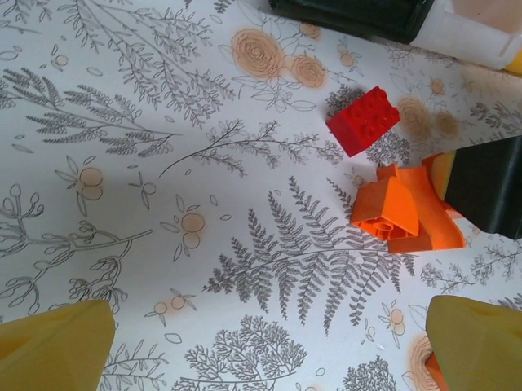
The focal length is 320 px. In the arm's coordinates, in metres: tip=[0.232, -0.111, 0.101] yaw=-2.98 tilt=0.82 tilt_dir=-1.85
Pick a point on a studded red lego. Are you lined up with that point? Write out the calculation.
Studded red lego: at (361, 124)
Going straight down, the gripper lands at: (201, 300)
Gap right in the image: about 0.103 m
Gap up in the image: about 0.116 m
Image right, in the arm's axes = (cos(yaw), sin(yaw)) = (cos(-2.98), sin(-2.98)) = (-0.987, -0.161)
Image up, in the arm's axes = (-sin(yaw), cos(yaw)) = (0.161, -0.987)
Move = gap right * image right + gap up * image up = 0.103 * (-0.987, -0.161) + 0.116 * (0.161, -0.987) = (-0.083, -0.131) m
New position = tip + move = (0.232, -0.111) + (-0.083, -0.131) = (0.149, -0.242) m
Length of the move = sqrt((-0.083)^2 + (-0.131)^2) = 0.155 m
Lined up (within 0.02 m)? 0.155 >= 0.02, so no
